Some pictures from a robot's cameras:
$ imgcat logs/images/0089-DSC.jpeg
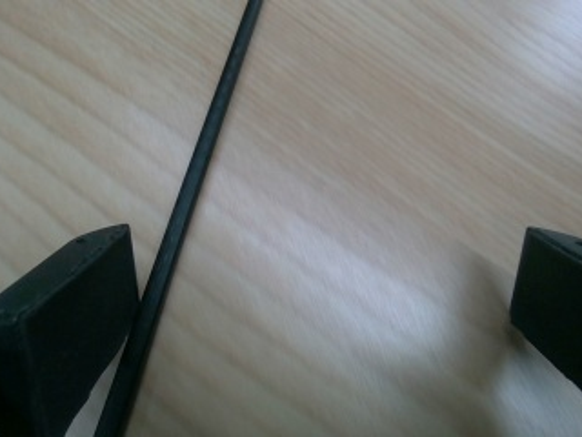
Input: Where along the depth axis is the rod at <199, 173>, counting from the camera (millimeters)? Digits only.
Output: 109
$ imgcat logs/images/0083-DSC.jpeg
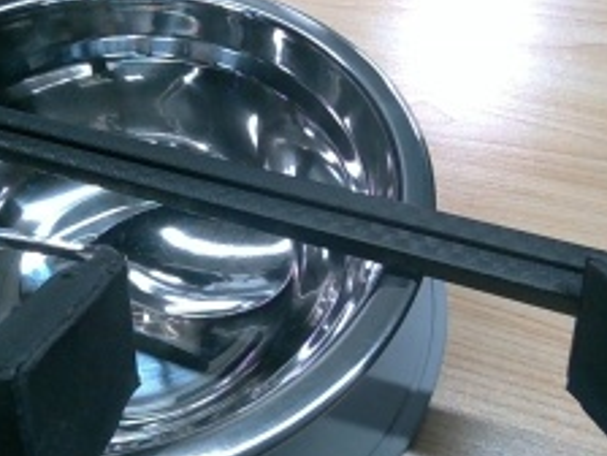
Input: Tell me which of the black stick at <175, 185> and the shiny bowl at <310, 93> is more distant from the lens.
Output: shiny bowl
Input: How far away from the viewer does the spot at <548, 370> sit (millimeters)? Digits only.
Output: 151
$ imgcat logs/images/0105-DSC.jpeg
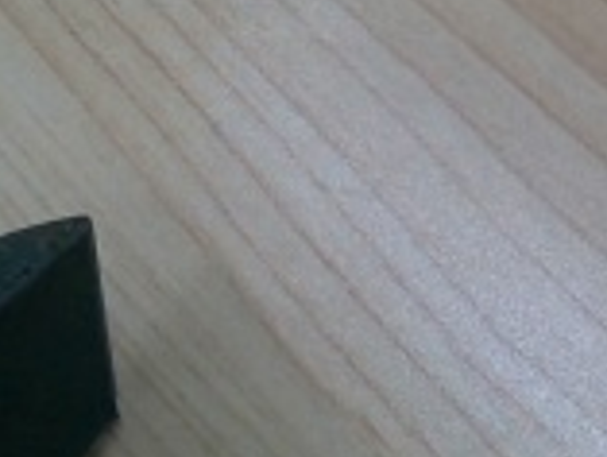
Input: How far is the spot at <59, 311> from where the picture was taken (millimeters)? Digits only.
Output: 79
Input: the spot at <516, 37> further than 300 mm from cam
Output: no
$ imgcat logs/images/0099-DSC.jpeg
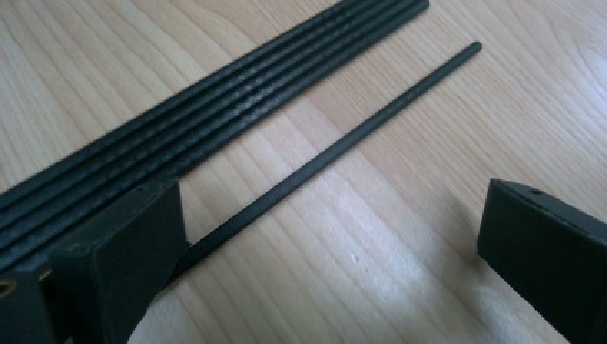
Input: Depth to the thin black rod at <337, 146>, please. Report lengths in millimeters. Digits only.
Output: 107
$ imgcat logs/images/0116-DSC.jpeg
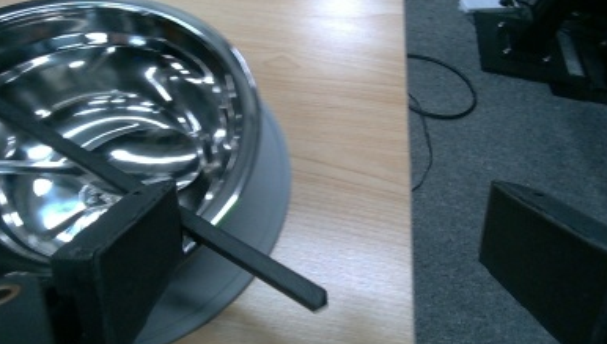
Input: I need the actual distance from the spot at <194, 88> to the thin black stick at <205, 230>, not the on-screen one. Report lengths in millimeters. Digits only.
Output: 90
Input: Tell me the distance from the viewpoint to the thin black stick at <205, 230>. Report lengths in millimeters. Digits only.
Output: 90
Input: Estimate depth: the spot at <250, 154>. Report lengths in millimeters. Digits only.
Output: 118
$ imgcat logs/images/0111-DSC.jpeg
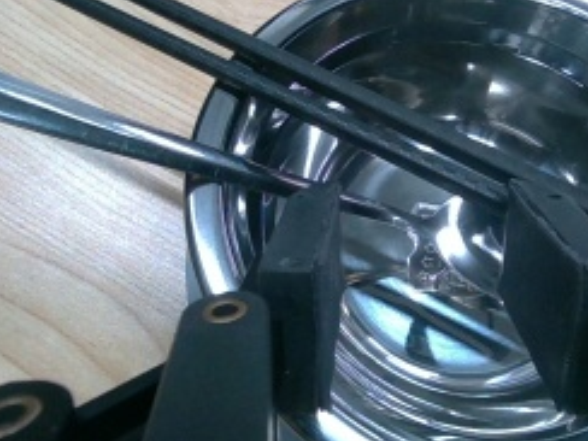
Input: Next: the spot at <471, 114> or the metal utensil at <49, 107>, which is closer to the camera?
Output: metal utensil at <49, 107>
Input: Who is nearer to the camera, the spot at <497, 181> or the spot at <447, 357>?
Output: spot at <497, 181>
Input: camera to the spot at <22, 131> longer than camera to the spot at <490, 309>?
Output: yes
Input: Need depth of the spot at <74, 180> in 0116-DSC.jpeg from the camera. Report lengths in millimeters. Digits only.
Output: 146
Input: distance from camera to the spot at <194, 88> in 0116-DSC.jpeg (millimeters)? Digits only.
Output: 157
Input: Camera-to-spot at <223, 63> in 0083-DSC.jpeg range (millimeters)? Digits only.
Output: 166
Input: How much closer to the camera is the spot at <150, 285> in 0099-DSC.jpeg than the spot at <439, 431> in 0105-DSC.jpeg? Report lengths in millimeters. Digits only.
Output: 23
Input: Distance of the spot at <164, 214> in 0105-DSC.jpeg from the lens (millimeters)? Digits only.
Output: 109
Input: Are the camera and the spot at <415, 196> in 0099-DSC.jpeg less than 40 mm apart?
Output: no
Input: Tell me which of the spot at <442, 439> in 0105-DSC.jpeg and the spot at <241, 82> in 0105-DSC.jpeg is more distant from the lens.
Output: spot at <241, 82> in 0105-DSC.jpeg
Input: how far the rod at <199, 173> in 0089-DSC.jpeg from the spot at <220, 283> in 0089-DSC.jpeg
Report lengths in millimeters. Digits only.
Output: 31
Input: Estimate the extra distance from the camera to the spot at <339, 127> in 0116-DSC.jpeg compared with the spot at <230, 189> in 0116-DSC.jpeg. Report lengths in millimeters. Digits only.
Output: 80
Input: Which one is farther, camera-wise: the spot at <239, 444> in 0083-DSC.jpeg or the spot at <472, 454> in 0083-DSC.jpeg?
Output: spot at <472, 454> in 0083-DSC.jpeg
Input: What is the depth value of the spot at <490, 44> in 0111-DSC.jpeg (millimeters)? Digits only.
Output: 148
